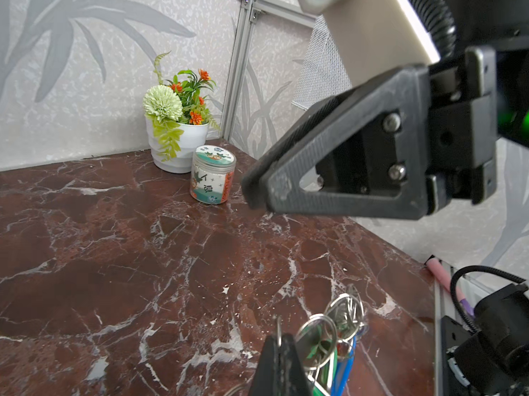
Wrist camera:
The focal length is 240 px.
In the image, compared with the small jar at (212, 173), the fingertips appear lower.
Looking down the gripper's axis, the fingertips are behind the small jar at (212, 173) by 38.4 cm.
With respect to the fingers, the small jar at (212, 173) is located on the left.
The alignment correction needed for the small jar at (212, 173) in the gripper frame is 12.4 cm to the left and 5.7 cm down.
